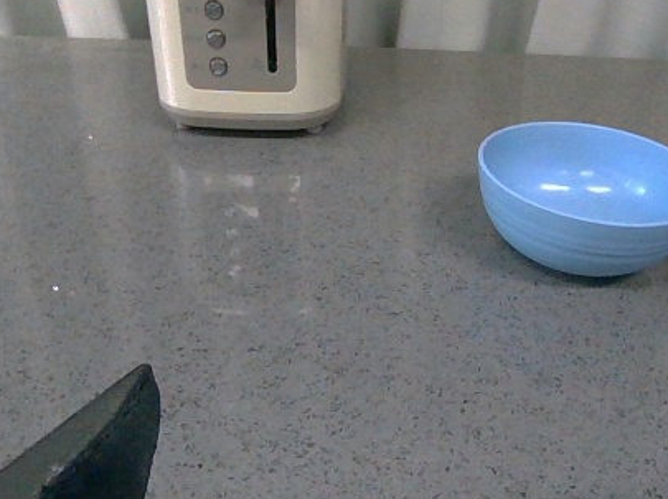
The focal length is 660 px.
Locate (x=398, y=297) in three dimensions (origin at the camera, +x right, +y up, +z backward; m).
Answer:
(0.036, -0.027, -0.364)

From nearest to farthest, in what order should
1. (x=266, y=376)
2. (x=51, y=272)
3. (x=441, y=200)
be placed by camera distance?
(x=266, y=376) → (x=51, y=272) → (x=441, y=200)

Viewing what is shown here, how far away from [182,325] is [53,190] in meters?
0.19

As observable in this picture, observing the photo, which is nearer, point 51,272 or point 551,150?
point 51,272

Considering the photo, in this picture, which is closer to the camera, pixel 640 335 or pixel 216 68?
pixel 640 335

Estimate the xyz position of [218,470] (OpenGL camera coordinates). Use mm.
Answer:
(-46, -88, -265)

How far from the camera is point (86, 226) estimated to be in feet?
1.41

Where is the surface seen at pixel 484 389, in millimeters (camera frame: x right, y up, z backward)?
(70, -65, -303)

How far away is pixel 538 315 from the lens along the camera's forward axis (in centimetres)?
35.0

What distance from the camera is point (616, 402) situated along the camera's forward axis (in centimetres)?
29.6

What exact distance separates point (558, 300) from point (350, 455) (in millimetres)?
160

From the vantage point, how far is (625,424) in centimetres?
28.5

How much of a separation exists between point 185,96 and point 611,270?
1.113 ft

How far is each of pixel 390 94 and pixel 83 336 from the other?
1.355 ft

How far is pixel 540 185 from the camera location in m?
0.43

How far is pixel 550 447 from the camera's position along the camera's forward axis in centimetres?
27.4

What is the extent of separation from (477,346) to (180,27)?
32.0cm

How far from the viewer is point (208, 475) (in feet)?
0.86

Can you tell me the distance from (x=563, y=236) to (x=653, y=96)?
416mm

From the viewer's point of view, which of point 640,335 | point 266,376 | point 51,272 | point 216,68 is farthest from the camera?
point 216,68

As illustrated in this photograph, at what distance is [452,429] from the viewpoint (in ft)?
0.93

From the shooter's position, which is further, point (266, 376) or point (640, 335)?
point (640, 335)

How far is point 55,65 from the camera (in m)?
0.71
